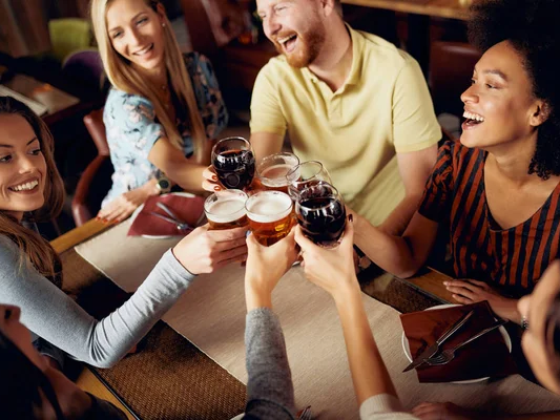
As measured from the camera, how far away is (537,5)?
1460 mm

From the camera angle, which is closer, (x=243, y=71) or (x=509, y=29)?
(x=509, y=29)

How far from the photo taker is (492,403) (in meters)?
1.13

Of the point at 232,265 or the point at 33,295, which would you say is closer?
the point at 33,295

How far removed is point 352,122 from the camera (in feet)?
6.96

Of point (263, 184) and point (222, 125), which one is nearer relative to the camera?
point (263, 184)

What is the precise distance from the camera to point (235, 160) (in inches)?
62.0

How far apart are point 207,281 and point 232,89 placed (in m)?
3.41

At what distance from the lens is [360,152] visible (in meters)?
2.18

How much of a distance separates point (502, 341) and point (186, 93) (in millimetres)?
1896

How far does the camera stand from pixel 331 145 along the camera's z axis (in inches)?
86.6

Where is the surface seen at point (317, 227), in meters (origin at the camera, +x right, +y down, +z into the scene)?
(0.09, 0.04, 1.23)

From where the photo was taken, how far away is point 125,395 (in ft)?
4.19

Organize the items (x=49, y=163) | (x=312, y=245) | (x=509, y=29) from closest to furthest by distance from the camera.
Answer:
(x=312, y=245)
(x=509, y=29)
(x=49, y=163)

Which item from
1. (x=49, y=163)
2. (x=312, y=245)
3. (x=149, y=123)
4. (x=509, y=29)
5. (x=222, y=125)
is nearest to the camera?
(x=312, y=245)

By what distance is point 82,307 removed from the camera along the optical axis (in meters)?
1.56

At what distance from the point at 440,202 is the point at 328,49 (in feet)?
2.52

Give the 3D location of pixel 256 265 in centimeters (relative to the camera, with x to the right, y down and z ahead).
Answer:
(-5, 13, 124)

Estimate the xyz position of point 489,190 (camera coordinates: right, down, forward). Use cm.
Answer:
(65, -6, 164)

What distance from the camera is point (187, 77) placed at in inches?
103

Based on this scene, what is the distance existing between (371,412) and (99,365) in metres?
0.73

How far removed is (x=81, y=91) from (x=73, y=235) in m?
1.66

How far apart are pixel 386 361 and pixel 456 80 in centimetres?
253
